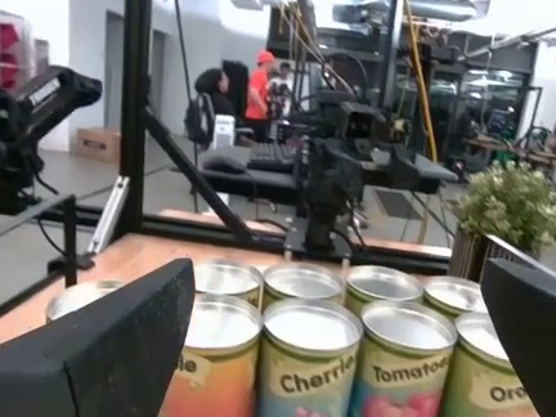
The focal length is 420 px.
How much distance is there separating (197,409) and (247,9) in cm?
530.1

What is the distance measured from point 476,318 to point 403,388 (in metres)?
0.087

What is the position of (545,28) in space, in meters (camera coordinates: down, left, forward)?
(-1.975, -2.942, 4.331)

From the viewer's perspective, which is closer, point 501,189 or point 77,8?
point 501,189

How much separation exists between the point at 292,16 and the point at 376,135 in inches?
181.53

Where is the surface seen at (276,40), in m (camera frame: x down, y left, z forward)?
(-1.960, 0.014, 4.843)

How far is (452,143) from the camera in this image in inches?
190.36

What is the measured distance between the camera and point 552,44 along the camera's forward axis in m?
4.504

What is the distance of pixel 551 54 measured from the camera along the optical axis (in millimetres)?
4546

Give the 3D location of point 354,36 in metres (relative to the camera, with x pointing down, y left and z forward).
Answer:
(-2.016, -0.905, 4.803)

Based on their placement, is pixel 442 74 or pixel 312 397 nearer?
pixel 312 397

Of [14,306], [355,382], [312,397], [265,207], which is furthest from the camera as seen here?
[265,207]

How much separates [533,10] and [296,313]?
542.7cm

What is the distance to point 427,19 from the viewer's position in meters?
4.757

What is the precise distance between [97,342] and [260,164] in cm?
128.6

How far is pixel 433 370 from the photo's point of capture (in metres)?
0.270

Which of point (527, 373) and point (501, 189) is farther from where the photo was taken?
point (501, 189)

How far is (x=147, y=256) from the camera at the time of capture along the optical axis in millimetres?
721

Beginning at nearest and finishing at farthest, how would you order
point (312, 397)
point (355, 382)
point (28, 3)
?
point (312, 397) → point (355, 382) → point (28, 3)

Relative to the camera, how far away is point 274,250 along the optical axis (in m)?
0.795

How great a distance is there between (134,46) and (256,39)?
4566 millimetres

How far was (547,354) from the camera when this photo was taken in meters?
0.080

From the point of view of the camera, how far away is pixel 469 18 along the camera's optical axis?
15.211ft
